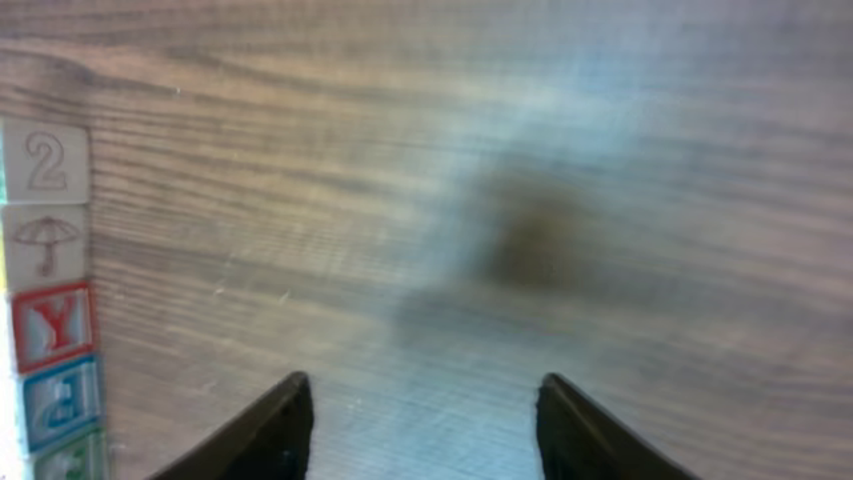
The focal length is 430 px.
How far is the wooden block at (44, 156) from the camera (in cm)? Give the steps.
Physical size ≈ 2.9 cm
Opposite edges: (44, 123), (44, 203)
Size in pixels = 203 − 123 = 80 px
Distance from the camera = focal length × physical size ÷ size in pixels = 430 × 2.9 ÷ 80 = 15.6 cm
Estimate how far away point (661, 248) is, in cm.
12.6
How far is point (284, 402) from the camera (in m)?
0.078
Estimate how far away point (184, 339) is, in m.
0.167
